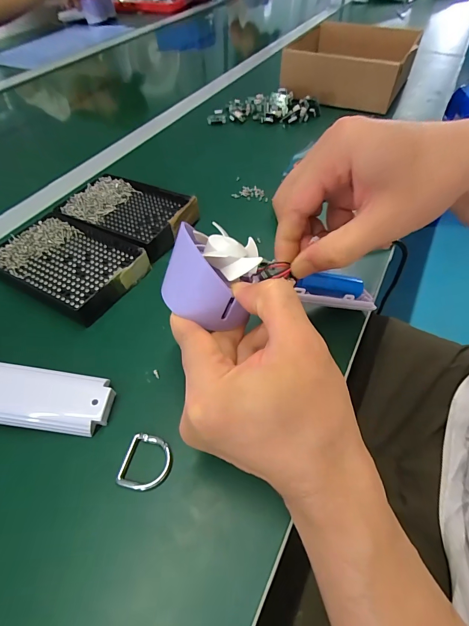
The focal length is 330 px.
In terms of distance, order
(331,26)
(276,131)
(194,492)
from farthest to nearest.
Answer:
(331,26) → (276,131) → (194,492)

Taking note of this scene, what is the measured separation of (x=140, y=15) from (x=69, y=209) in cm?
120.4

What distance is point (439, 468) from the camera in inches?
13.00

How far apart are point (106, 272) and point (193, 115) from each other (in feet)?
1.36

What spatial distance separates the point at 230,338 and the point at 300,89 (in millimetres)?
550

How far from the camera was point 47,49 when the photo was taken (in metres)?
1.07

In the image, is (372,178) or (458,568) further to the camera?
(458,568)

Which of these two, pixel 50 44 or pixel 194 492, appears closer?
pixel 194 492

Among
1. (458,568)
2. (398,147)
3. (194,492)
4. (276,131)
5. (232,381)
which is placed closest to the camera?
(232,381)

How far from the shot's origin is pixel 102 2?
3.577ft

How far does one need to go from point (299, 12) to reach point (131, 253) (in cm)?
268.0

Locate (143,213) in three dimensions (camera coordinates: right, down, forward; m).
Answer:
(-0.102, -0.112, 0.377)

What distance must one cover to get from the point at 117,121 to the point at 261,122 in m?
1.30

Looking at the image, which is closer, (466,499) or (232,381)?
(232,381)

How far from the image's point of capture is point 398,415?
37.5 cm

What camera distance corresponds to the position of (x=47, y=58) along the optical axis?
1101mm

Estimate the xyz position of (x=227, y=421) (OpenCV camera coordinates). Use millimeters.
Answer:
(-3, 49, 153)

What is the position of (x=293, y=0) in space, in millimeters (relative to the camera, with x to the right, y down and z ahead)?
(358, -1891, 2023)

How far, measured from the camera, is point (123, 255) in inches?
13.05

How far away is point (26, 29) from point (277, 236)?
148.5 cm

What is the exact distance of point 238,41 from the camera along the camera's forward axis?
7.277ft

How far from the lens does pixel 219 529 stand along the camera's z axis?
0.20 m

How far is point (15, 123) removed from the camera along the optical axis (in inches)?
52.14
